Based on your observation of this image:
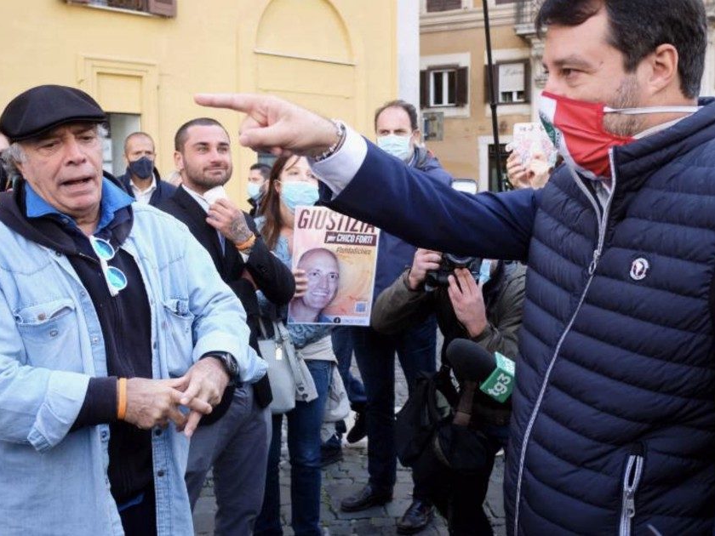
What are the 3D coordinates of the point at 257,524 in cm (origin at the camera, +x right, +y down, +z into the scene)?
(-50, 128, 419)

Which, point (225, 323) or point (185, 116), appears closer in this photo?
point (225, 323)

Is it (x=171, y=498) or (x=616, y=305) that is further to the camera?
(x=171, y=498)

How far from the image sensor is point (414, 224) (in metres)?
2.09

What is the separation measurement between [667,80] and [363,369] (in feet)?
10.9

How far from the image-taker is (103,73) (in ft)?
48.6

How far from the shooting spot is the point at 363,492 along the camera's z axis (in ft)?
16.0

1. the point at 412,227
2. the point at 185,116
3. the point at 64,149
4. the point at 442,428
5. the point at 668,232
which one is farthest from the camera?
the point at 185,116

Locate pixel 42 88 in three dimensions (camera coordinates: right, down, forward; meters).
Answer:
(-0.98, -0.56, 2.61)

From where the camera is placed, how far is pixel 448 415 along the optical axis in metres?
3.34

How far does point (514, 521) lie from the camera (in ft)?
6.61

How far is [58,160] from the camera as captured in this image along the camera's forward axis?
8.40 ft

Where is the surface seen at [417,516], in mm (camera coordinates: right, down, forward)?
(323, 1337, 4527)

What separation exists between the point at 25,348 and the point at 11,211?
0.41 m

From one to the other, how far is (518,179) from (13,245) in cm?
264

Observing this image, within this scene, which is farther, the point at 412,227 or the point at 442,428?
the point at 442,428

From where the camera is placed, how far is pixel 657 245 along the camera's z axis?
1.70 meters

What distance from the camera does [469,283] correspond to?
3491mm

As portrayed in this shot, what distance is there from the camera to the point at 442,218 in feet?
7.01

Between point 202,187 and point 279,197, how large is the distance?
0.78m

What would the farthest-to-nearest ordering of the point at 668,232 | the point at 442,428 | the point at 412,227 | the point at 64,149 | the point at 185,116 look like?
the point at 185,116, the point at 442,428, the point at 64,149, the point at 412,227, the point at 668,232

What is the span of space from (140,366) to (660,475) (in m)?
1.56

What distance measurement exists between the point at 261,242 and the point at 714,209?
8.10 feet
